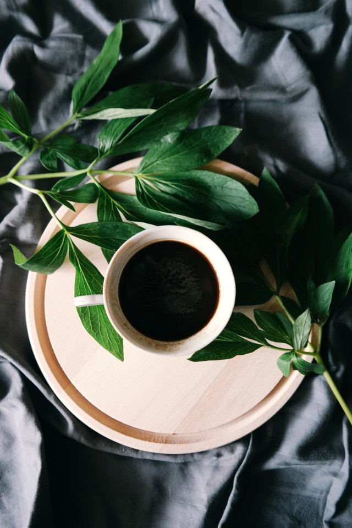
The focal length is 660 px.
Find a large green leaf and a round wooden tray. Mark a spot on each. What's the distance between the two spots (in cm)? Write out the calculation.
Large green leaf: pixel (143, 212), depth ≈ 46.7 cm
Round wooden tray: pixel (144, 377), depth ≈ 48.4 cm
Difference in the image plane ≈ 11.9 cm
Depth difference = 48.4 − 46.7 = 1.7 cm
Distance = √(difference in the image plane² + depth difference²) = √(11.9² + 1.7²) = 12.0 cm
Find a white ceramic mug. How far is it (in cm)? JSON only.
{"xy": [117, 273], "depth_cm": 45.1}
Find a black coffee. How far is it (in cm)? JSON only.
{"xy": [169, 290], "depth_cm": 46.7}
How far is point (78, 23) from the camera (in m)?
0.532
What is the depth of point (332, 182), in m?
0.524
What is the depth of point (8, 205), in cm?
54.6
